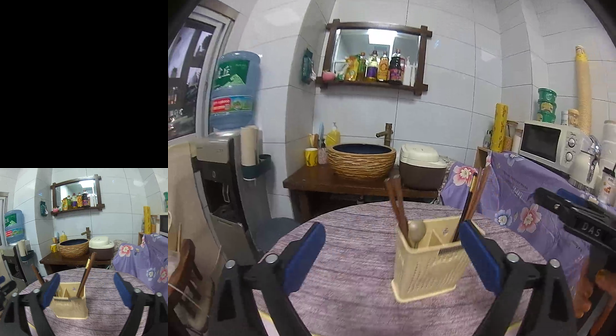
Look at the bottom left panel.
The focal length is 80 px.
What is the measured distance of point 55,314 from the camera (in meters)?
0.28

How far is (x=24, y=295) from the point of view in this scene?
67mm

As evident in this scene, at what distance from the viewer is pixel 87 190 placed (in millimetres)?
974

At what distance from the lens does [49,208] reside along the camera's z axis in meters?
1.07

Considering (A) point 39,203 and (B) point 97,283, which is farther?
(A) point 39,203

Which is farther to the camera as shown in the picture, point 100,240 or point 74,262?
point 74,262

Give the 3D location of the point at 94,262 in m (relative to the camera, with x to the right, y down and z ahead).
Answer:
(0.096, 0.100, 0.774)

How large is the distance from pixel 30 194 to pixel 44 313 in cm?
119.9

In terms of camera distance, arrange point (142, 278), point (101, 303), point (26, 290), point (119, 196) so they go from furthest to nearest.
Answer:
point (119, 196) > point (142, 278) > point (26, 290) > point (101, 303)

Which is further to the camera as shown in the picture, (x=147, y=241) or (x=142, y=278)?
(x=147, y=241)

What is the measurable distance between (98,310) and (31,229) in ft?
3.42

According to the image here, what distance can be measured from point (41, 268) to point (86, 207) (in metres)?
1.00

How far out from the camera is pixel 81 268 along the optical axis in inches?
25.78

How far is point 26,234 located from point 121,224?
1306 millimetres

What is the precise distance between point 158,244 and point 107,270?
585 millimetres

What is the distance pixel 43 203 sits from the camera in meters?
0.89

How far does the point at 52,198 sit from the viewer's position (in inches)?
41.22

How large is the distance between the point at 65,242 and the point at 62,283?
2.775 ft

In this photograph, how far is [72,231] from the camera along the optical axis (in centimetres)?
120.1

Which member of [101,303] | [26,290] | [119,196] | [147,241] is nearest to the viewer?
[101,303]

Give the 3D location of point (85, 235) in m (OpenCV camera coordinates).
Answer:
(0.016, -0.239, 1.194)

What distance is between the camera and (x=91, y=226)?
1137 mm

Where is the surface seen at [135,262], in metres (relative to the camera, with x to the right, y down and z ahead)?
(0.461, 0.095, 0.651)
